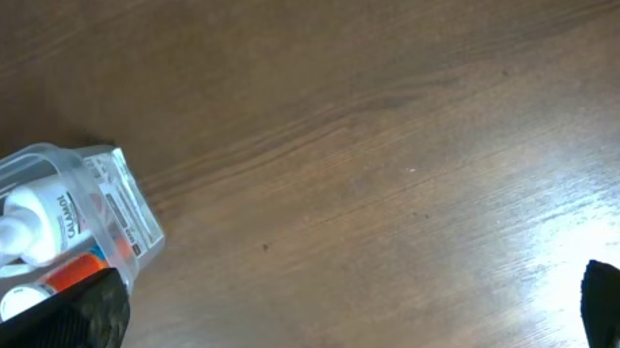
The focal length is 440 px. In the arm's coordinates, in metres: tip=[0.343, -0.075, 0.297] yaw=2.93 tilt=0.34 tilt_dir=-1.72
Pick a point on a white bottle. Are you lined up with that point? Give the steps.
White bottle: pixel (38, 229)
Going straight down, the gripper lands at: (346, 140)
Offset right in the image ≈ -0.218 m
Offset up in the image ≈ -0.054 m
Image right, in the arm's axes = (cos(yaw), sin(yaw)) = (cos(2.93), sin(2.93)) = (-0.978, 0.210)
Image up, in the arm's axes = (-sin(yaw), cos(yaw)) = (-0.210, -0.978)
Move = offset right · image right + offset up · image up = -0.218 · (-0.978, 0.210) + (-0.054) · (-0.210, -0.978) = (0.225, 0.007) m
New position = tip + move = (0.343, -0.075) + (0.225, 0.007) = (0.568, -0.068) m
Length of the move = √(0.225² + 0.007²) = 0.225 m
Lined up (within 0.02 m)? 0.225 ≥ 0.02, so no
